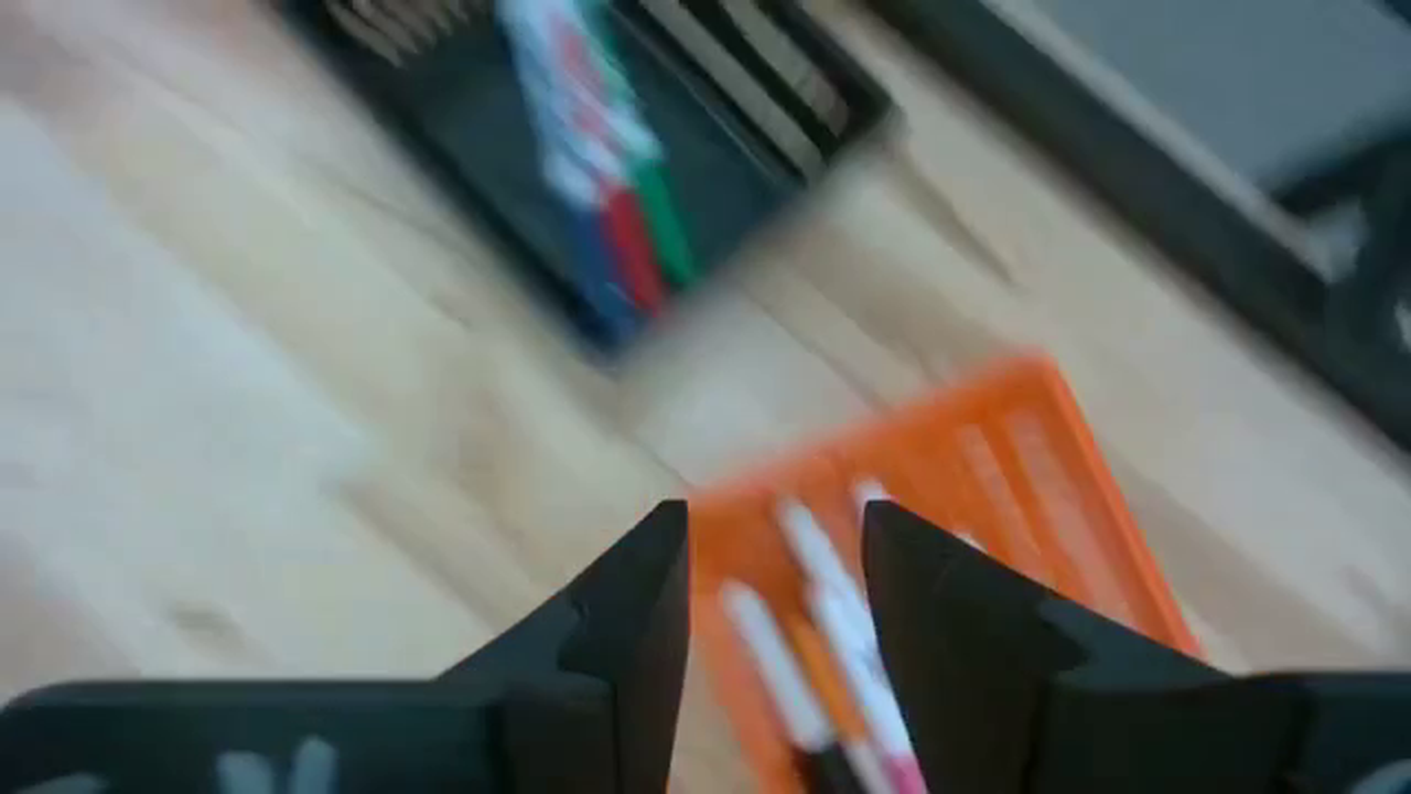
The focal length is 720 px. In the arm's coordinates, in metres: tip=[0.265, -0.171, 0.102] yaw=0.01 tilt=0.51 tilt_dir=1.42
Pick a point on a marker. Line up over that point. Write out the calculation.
Marker: at (741, 596)
Spot straight below the gripper: (709, 513)
Gap right in the picture ≈ 0.009 m
Gap up in the picture ≈ -0.025 m
Picture right, in the arm's axes = (cos(yaw), sin(yaw)) = (cos(0.01), sin(0.01)) = (1.000, 0.010)
Picture up, in the arm's axes = (-sin(yaw), cos(yaw)) = (-0.010, 1.000)
Move = gap right × picture right + gap up × picture up = 0.009 × (1.000, 0.010) + (-0.025) × (-0.010, 1.000) = (0.009, -0.025) m
Target = tip + move = (0.265, -0.171) + (0.009, -0.025) = (0.274, -0.196) m
Distance to move = √(0.009² + (-0.025)²) = 0.027 m
Lined up before moving (within 0.02 m)? 0.027 ≥ 0.02, so no
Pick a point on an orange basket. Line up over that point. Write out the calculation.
Orange basket: at (982, 455)
Spot straight below the gripper: (709, 513)
Gap right in the picture ≈ 0.083 m
Gap up in the picture ≈ 0.018 m
Picture right, in the arm's axes = (cos(yaw), sin(yaw)) = (cos(0.01), sin(0.01)) = (1.000, 0.010)
Picture up, in the arm's axes = (-sin(yaw), cos(yaw)) = (-0.010, 1.000)
Move = gap right × picture right + gap up × picture up = 0.083 × (1.000, 0.010) + 0.018 × (-0.010, 1.000) = (0.083, 0.019) m
Target = tip + move = (0.265, -0.171) + (0.083, 0.019) = (0.348, -0.152) m
Distance to move = √(0.083² + 0.019²) = 0.085 m
Lined up before moving (within 0.02 m)? 0.085 ≥ 0.02, so no
